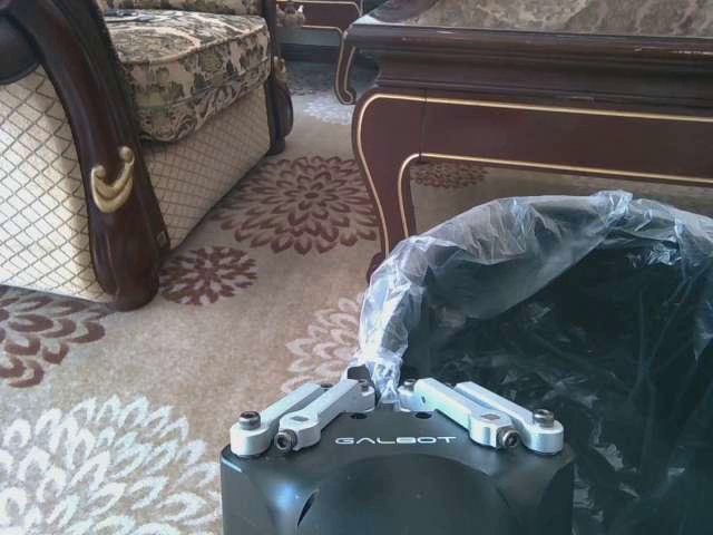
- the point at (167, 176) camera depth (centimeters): 92
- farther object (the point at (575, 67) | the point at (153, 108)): point at (153, 108)
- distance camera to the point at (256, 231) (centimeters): 113
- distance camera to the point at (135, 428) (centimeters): 68
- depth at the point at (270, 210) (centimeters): 122
